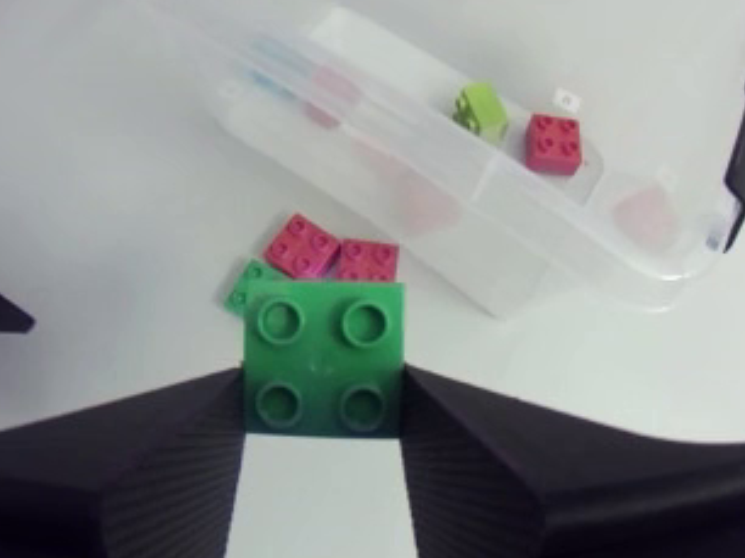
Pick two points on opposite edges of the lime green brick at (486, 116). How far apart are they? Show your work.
Real size ≈ 3.8 cm
Edge pixels: (461, 91), (506, 136)
Apparent size = √((506 - 461)² + (136 - 91)²) = 64 px
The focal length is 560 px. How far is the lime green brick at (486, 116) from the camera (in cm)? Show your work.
Depth = focal length × real size / apparent size = 560 × 3.8 / 64 = 33.2 cm
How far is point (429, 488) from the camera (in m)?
0.079
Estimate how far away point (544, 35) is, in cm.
30.5
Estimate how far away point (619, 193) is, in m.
0.325
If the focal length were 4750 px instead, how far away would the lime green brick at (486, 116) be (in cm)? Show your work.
Depth = focal length × real size / apparent size = 4750 × 3.8 / 64 = 282.0 cm
